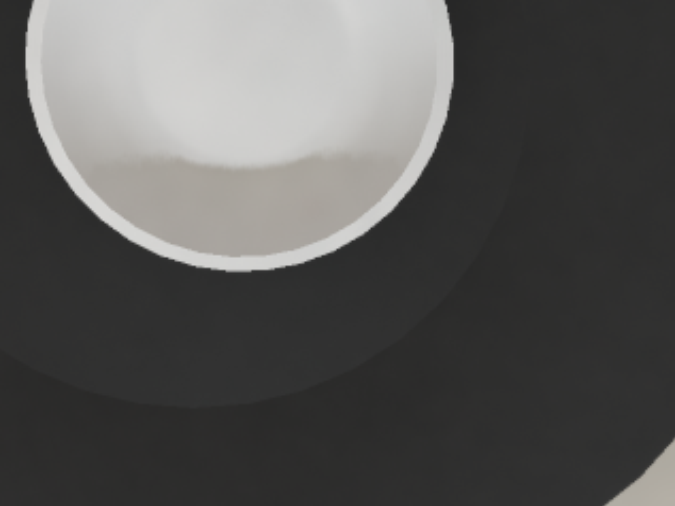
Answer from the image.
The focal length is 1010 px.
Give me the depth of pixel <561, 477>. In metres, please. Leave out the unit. 0.226
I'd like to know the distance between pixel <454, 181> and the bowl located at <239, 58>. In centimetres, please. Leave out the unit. 5.2
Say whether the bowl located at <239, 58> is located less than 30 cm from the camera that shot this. Yep
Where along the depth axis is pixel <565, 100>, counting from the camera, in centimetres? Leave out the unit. 20.7
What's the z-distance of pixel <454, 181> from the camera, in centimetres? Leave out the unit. 21.4
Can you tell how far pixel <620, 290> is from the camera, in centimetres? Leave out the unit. 21.5
